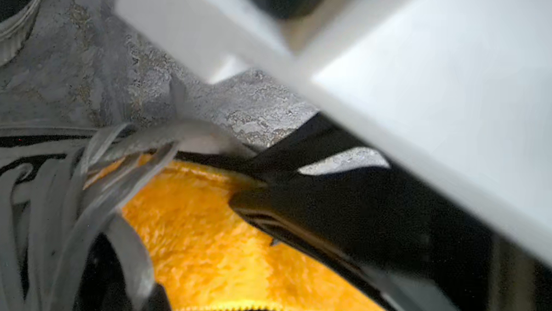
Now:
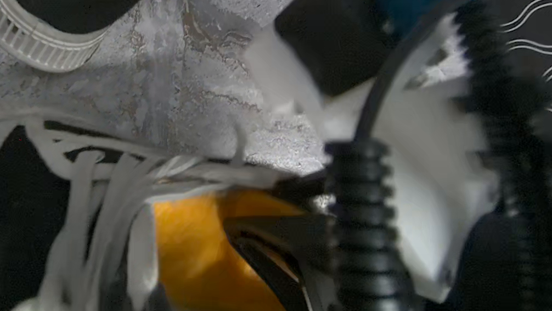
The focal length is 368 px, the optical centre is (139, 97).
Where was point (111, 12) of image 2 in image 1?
out of view
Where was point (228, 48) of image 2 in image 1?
hidden
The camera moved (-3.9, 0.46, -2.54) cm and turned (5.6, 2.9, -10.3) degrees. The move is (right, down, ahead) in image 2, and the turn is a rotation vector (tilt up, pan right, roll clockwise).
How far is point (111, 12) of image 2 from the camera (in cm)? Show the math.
Same point in image 1: out of view, so can't triangulate
Depth ≈ 18.1 cm
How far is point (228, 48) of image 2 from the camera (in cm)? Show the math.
Same point in image 1: hidden, so can't triangulate
Depth ≈ 28.7 cm
